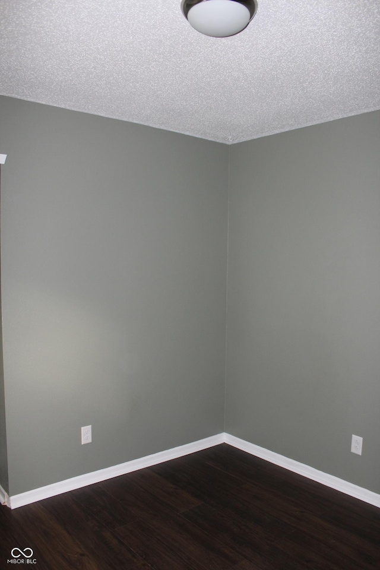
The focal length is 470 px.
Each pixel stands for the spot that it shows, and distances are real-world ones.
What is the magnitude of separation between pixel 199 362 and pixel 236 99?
1.96 meters

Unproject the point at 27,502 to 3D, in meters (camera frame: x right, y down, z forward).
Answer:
(-0.99, 1.32, 2.85)

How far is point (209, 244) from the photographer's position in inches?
147

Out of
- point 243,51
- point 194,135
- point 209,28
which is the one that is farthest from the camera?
point 194,135

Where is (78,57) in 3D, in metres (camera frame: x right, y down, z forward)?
(-0.52, -1.05, 2.18)

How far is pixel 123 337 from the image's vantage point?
10.7ft

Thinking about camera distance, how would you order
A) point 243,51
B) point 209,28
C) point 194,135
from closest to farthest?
point 209,28, point 243,51, point 194,135

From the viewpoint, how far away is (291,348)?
338cm

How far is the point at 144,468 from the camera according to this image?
338 cm

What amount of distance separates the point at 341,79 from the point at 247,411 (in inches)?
96.4

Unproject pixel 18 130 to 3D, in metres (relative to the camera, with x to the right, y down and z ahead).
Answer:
(-1.00, -0.91, 2.75)

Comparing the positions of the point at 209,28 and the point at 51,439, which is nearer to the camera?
the point at 209,28

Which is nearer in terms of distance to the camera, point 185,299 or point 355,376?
point 355,376

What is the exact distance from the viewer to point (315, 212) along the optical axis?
3209 mm

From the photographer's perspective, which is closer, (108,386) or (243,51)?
(243,51)

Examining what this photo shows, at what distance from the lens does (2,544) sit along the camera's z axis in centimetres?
243

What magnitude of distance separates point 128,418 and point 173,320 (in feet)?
2.54

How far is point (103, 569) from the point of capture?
227 centimetres

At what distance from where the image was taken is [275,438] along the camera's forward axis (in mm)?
3500

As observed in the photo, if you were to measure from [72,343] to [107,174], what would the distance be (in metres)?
1.14

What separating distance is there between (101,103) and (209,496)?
2535 mm

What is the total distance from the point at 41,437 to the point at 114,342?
0.75m

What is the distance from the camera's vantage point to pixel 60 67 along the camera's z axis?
2297 millimetres
